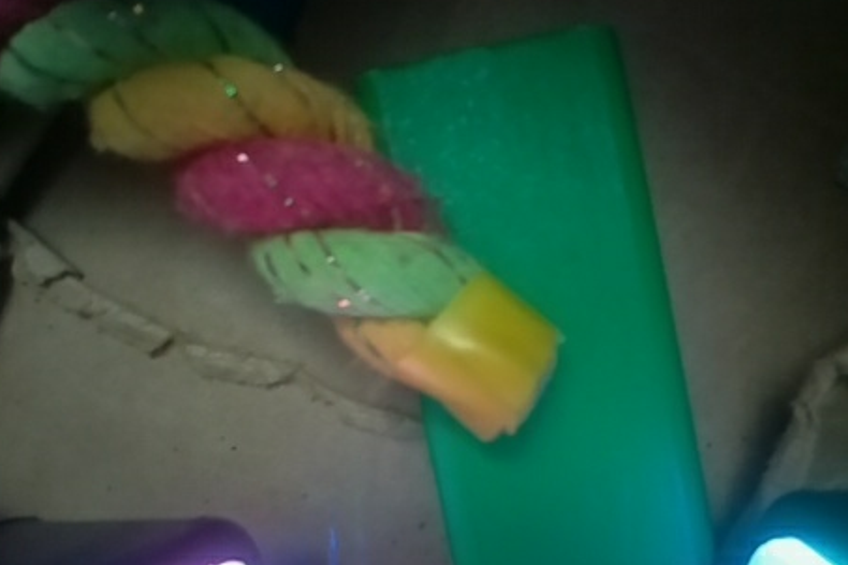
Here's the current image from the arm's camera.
Q: To wedge a folded napkin into the gap between the green block located at <575, 507> and the pink plush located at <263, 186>, which side of the green block located at <575, 507> should it go against, from the camera's view: right or left?
A: Left.
Q: If the items were listed from top to bottom as they appear in the image, would the pink plush come before the green block located at <575, 507>?
A: Yes.
Q: Which way do you tap the pink plush, right or left in this view, to open the gap between it and the green block located at <575, 507>?
A: Left.
